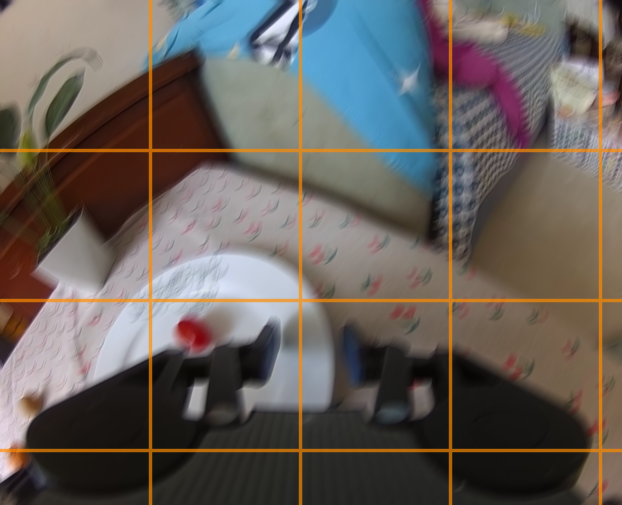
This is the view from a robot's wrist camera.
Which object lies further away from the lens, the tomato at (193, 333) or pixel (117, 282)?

pixel (117, 282)

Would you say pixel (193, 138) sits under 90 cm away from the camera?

Yep

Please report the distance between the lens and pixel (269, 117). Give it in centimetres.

29.4

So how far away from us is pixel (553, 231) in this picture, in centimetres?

50.9

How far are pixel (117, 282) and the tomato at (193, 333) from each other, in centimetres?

17.9

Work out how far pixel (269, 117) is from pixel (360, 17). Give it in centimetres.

17.2

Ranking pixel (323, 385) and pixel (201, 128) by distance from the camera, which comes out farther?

pixel (201, 128)

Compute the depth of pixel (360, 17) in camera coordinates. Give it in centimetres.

14.1

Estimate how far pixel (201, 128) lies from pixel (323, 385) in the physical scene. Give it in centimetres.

39.2

